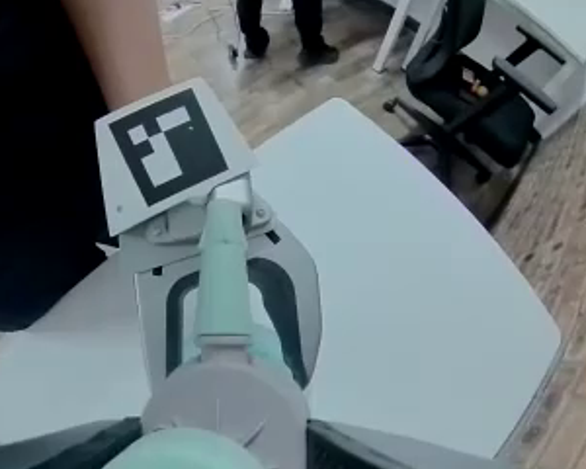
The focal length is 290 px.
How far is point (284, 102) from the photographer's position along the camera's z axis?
1631 mm

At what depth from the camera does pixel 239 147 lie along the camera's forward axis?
0.164m

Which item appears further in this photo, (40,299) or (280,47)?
(280,47)

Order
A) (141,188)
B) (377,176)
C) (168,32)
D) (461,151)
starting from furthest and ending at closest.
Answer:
(168,32) → (461,151) → (377,176) → (141,188)

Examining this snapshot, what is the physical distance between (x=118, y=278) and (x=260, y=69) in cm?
174.6

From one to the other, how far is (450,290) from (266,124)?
134.9cm

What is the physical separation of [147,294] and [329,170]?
38.0cm

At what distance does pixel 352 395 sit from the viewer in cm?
35.2

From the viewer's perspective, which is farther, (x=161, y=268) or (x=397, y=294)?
(x=397, y=294)

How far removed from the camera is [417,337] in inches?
15.67

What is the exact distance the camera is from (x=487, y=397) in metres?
0.379

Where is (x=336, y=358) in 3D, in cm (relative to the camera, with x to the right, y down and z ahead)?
(6.2, 15.9, 36.8)

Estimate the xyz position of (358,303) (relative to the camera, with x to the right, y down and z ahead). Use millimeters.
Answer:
(92, 93, 403)

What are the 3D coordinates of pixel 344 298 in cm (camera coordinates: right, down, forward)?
(7.2, 8.6, 40.3)

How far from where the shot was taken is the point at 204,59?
173.1 centimetres

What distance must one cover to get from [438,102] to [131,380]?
1.388 meters

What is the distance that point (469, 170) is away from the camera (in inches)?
62.65

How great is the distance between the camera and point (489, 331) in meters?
0.421

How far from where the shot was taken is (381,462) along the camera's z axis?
0.068 meters

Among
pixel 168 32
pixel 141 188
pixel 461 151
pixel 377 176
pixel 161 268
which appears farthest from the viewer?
pixel 168 32

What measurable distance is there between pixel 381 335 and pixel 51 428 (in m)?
0.476

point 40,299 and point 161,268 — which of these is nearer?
point 161,268

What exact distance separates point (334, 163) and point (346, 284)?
0.202 m
